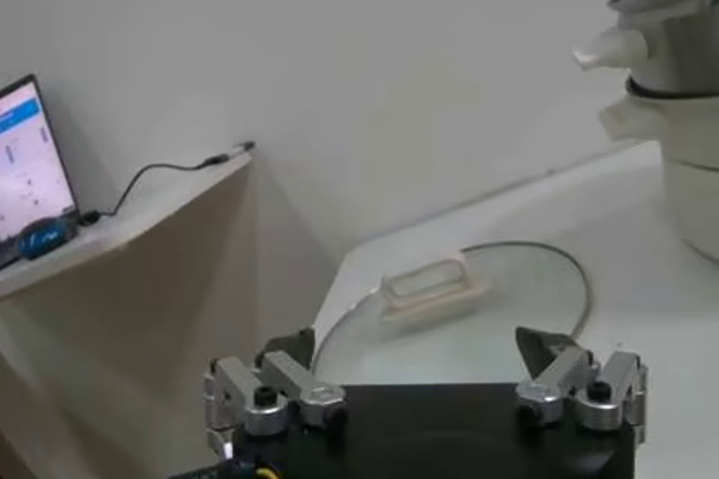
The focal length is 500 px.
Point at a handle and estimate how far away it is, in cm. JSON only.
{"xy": [632, 120], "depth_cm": 38.2}
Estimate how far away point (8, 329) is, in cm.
99.2
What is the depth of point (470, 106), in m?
0.72
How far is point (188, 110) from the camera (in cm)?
78.1
